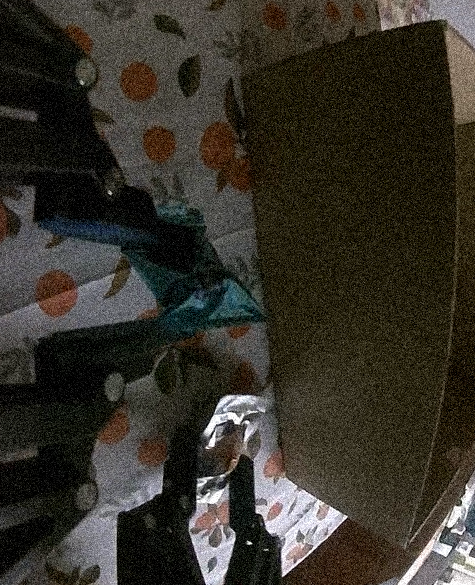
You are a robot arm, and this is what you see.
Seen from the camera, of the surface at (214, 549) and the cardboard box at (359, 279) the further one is the surface at (214, 549).
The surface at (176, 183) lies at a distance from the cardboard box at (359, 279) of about 10 centimetres.
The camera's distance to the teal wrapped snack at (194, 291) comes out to 11 centimetres.
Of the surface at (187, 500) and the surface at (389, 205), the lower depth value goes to the surface at (389, 205).
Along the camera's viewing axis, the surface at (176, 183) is 18 centimetres out.
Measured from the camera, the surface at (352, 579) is 101 centimetres away.
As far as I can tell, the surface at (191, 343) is 21 centimetres from the camera.
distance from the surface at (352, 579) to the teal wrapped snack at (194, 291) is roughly 148 centimetres
